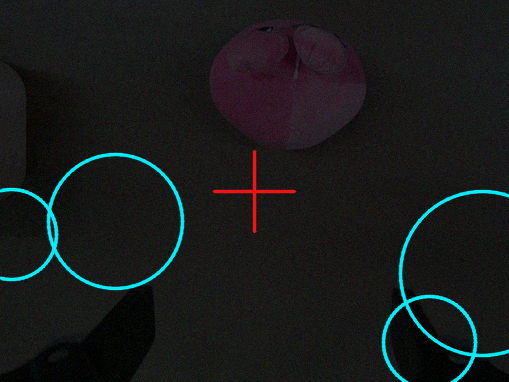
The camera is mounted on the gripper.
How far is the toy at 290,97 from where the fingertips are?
I estimate 11.0in.
